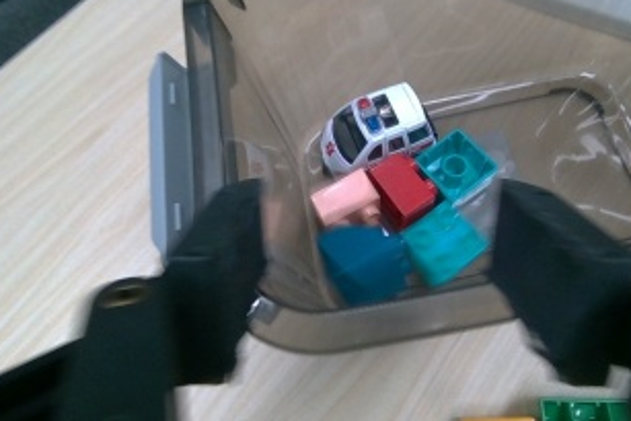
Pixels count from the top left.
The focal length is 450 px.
The white toy police car length?
Answer:
roughly 2.5 in
How wide is the white toy police car from the gripper's point of view?
Answer:
roughly 1.3 in
